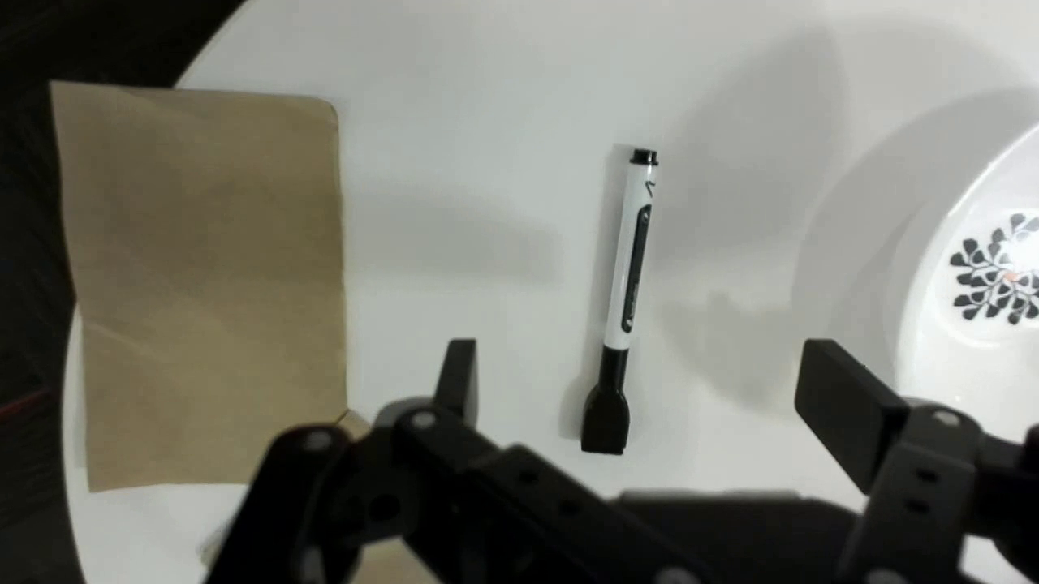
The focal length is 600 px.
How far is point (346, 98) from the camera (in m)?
0.211
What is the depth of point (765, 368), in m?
0.237
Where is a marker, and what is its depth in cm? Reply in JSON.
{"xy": [625, 301], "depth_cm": 22.4}
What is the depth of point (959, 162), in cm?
21.3
